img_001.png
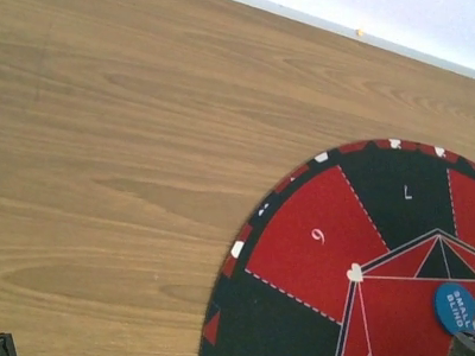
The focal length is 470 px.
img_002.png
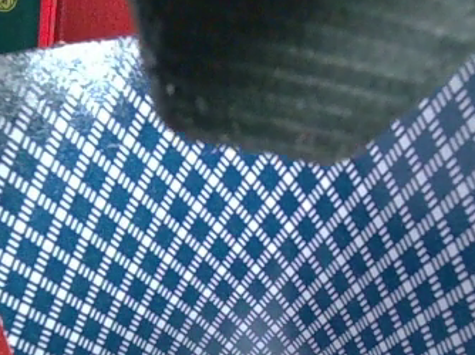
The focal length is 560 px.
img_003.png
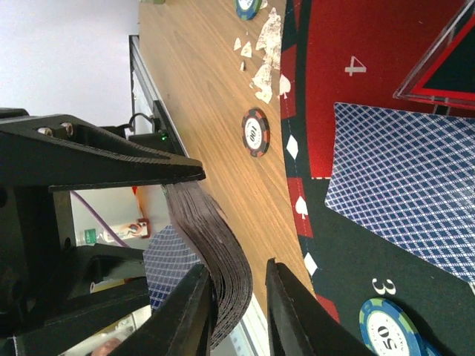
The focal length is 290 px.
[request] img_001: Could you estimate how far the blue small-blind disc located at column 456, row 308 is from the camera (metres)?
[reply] ~0.406 meters
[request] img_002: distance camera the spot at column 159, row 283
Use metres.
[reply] ~0.061 meters
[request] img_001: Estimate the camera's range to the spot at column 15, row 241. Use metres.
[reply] ~0.286 meters
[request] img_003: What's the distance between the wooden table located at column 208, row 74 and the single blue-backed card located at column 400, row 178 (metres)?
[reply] ~0.237 meters
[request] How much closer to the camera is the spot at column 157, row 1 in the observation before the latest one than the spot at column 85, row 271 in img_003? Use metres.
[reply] 0.118 meters
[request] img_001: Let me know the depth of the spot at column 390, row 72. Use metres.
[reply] ~0.517 meters
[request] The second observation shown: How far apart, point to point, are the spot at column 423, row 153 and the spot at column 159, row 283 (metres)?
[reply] ~0.031 meters
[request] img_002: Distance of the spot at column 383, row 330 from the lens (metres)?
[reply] ~0.059 meters
